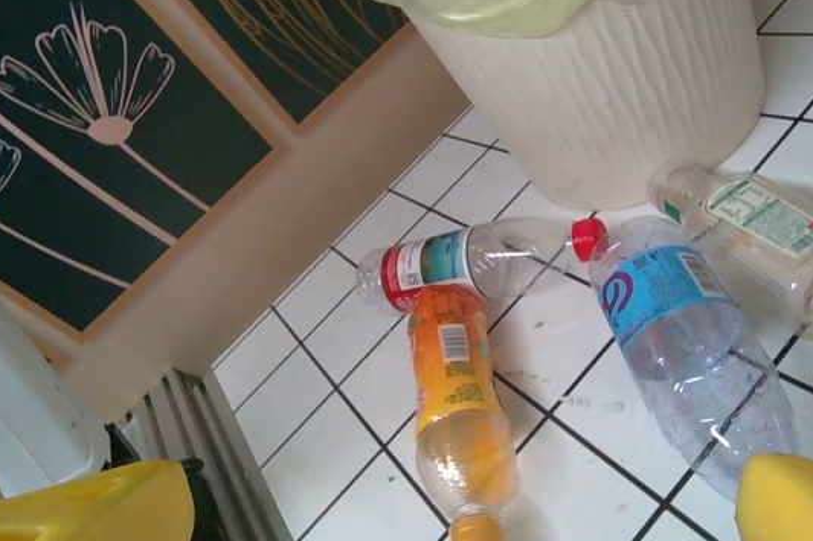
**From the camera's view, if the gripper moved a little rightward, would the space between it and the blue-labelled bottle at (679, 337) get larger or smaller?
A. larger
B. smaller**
B

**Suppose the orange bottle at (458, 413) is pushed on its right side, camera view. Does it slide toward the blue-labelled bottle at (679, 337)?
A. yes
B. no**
B

